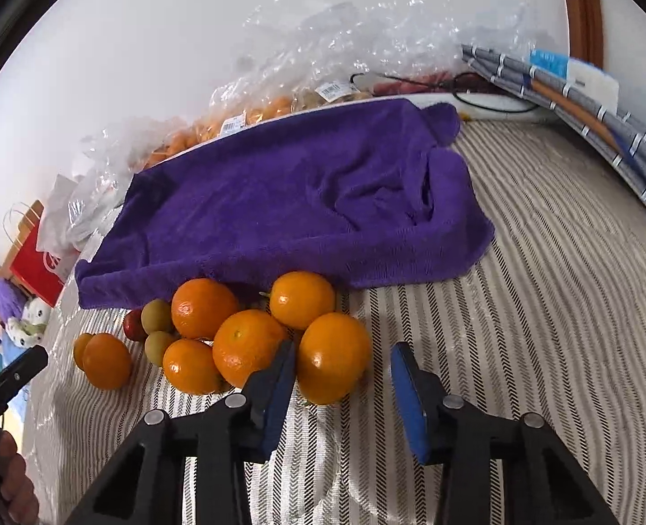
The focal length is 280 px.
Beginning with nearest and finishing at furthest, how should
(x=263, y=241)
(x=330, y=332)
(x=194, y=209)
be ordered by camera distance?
(x=330, y=332) < (x=263, y=241) < (x=194, y=209)

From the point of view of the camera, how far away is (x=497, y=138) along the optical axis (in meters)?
0.225

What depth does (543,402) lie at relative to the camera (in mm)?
84

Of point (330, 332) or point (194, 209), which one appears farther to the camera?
point (194, 209)

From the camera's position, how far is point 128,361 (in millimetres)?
156

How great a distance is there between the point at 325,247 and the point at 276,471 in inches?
4.35

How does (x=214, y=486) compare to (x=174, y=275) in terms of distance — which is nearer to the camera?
(x=214, y=486)

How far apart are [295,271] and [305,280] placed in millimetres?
12

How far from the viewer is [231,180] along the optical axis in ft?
0.912

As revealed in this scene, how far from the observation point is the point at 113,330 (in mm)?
198

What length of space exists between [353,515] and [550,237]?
194 millimetres

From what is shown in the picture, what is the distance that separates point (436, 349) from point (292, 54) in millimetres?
440

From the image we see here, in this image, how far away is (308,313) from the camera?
0.420 ft

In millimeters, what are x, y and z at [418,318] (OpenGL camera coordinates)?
(48, -28, -134)

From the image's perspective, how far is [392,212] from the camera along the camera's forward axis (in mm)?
173

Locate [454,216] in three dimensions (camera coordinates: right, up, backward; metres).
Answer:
(0.064, 0.023, -0.124)

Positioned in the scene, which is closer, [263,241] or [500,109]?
[263,241]

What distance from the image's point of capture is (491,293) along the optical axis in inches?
5.06

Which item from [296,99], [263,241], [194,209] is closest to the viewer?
[263,241]

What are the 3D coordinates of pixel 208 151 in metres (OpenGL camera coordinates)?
(-0.144, 0.140, -0.309)

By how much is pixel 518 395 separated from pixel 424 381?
0.060m

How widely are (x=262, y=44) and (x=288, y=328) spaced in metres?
0.444

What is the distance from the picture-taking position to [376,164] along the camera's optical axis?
0.704 feet
